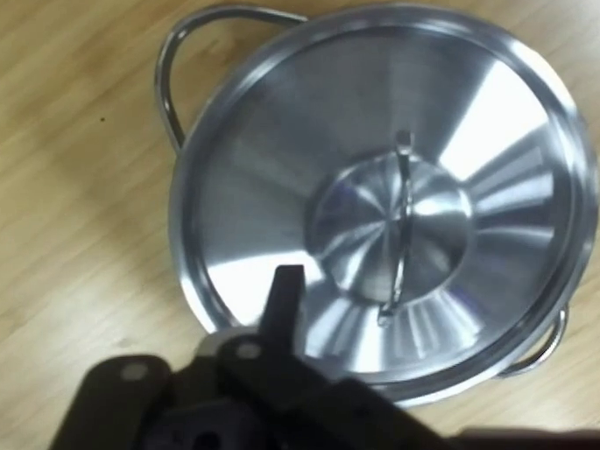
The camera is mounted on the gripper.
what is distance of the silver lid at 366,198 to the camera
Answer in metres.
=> About 0.177 metres.
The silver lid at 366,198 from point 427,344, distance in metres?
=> About 0.049 metres, straight-line.
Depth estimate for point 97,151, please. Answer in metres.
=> The camera is 0.226 metres from point 97,151.
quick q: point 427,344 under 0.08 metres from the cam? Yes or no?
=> no
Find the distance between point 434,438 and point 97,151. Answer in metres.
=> It comes to 0.173 metres.
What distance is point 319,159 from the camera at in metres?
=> It's about 0.175 metres away.
